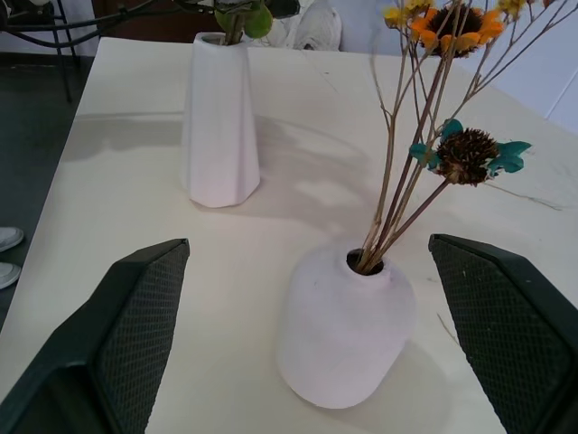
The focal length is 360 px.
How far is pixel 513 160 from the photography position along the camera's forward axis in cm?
14.8

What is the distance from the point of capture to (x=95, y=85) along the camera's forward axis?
515 millimetres

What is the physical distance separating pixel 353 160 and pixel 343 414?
310mm

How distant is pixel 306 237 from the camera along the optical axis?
350 millimetres

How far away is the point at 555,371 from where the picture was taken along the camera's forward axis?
0.058m

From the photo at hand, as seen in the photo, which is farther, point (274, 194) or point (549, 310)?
point (274, 194)

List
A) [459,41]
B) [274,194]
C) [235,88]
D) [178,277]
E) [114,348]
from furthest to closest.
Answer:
1. [274,194]
2. [235,88]
3. [459,41]
4. [178,277]
5. [114,348]

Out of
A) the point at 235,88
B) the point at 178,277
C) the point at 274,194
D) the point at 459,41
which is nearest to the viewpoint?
the point at 178,277

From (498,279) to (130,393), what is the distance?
0.076 meters

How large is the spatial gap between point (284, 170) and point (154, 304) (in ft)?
1.148

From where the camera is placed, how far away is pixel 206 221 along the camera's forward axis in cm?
34.6

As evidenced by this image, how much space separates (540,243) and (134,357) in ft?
1.420

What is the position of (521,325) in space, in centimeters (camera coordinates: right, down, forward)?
(4.5, 2.1, 6.6)

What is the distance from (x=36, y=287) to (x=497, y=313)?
0.301 meters

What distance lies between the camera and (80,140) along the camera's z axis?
0.409 meters

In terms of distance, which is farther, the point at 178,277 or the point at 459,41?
the point at 459,41

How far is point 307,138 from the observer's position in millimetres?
478

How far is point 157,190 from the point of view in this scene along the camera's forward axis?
1.204 feet

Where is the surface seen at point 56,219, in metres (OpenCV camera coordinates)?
(-0.204, 0.003, 0.316)

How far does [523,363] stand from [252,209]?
0.310m

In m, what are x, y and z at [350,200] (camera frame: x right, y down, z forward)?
(0.075, -0.017, 0.397)

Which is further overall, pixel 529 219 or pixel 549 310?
pixel 529 219

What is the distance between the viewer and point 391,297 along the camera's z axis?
0.188m
